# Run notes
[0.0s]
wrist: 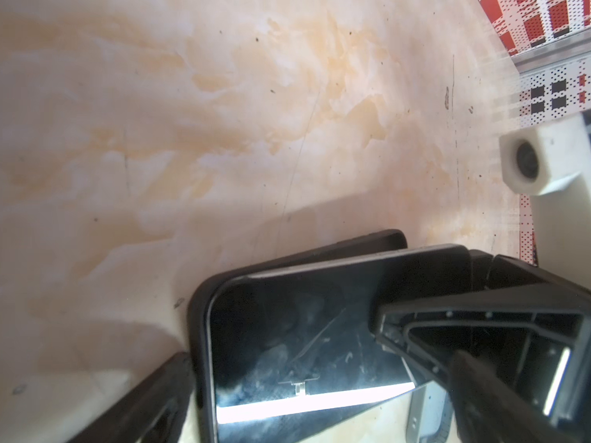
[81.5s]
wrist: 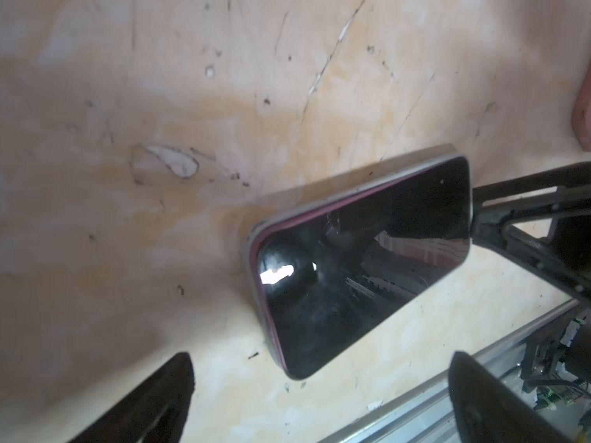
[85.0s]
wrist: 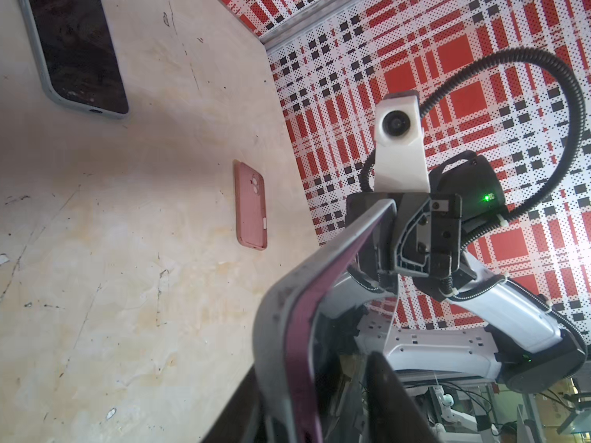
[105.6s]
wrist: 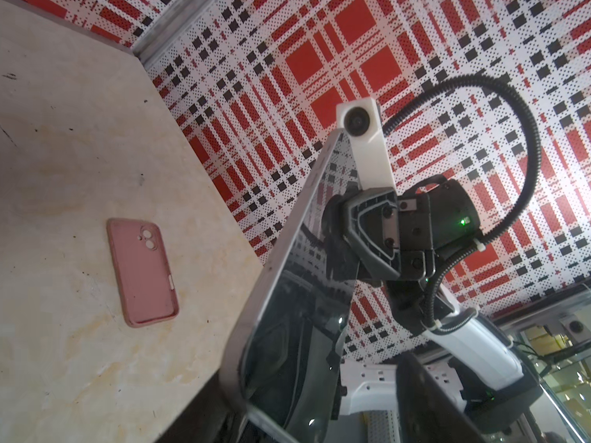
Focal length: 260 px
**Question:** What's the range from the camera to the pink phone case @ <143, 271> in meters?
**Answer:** about 0.413 metres

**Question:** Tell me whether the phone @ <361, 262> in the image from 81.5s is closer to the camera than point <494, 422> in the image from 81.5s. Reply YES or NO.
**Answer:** NO

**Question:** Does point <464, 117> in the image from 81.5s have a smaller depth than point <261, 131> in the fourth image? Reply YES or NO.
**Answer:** YES

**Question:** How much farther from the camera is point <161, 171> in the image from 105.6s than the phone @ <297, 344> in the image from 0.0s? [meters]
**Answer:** 0.433 metres

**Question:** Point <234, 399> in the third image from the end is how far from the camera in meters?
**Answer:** about 0.130 metres

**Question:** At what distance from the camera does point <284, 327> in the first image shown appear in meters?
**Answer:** about 0.112 metres

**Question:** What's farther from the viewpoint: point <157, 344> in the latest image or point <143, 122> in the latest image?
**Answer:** point <143, 122> in the latest image

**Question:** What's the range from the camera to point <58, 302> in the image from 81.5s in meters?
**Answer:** about 0.095 metres

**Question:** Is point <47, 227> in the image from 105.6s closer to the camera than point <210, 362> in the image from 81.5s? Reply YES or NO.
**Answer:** NO

